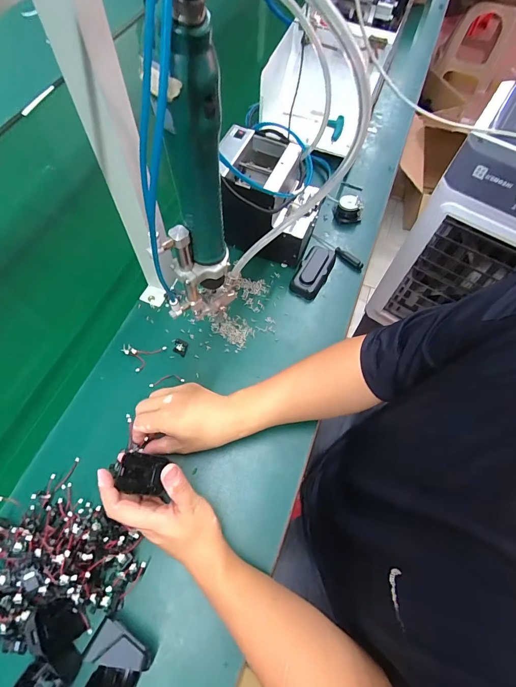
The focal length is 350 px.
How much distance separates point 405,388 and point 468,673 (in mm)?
259

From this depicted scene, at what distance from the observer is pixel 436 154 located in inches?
61.87

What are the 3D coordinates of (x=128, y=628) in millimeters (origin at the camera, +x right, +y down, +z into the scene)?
(-148, 326, 399)

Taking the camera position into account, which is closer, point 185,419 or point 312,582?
point 185,419

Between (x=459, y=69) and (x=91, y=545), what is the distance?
269.9 centimetres

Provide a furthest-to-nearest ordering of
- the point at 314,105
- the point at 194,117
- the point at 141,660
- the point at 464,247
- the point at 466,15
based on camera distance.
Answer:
the point at 466,15
the point at 314,105
the point at 464,247
the point at 141,660
the point at 194,117

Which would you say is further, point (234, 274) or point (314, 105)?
point (314, 105)

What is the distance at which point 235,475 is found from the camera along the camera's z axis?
0.48m

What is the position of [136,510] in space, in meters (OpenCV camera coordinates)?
(-0.133, 0.184, 0.383)

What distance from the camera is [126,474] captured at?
16.24 inches

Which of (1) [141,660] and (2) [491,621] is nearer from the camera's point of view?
(2) [491,621]

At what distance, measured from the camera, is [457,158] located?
0.59 meters

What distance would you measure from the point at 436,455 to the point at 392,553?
9.9 centimetres

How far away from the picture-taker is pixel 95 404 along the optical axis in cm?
51.8

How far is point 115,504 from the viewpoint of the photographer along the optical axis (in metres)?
0.38

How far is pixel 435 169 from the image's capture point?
1.62 m

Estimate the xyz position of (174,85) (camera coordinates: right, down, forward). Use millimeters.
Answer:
(-45, -139, 188)

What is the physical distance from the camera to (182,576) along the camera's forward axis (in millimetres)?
419

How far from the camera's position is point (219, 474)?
47.9 cm

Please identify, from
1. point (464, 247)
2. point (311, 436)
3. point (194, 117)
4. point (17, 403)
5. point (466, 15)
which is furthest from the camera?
point (466, 15)

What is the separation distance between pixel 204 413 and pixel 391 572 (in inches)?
10.10

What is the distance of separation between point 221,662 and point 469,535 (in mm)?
325

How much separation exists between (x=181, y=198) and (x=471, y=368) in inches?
11.07
